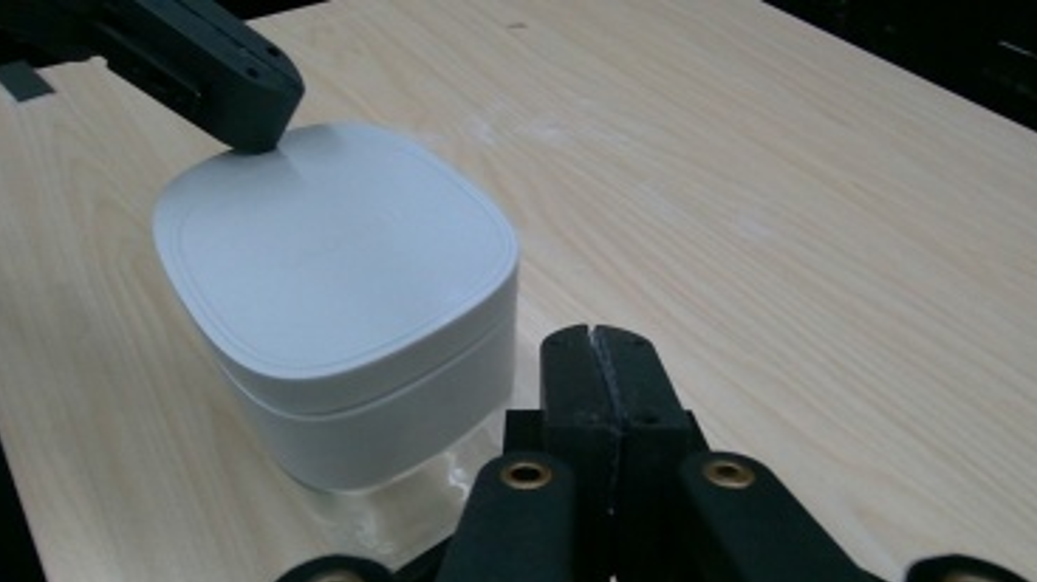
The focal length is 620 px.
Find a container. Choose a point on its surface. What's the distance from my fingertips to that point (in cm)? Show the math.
Where the fingertips would meet: at (587, 374), depth ≈ 11.2 cm
Container: at (337, 250), depth ≈ 14.3 cm
Ahead = object depth − fingertip depth = 14.3 − 11.2 = 3.1 cm
Right of the fingertips ≈ -5.6 cm
Down from the fingertips ≈ -2.7 cm
Distance = √(ahead² + right² + down²) = √(3.1² + (-5.6)² + (-2.7)²) = 6.9 cm
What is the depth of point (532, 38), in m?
0.461
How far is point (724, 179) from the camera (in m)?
0.365
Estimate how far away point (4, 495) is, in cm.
28.1
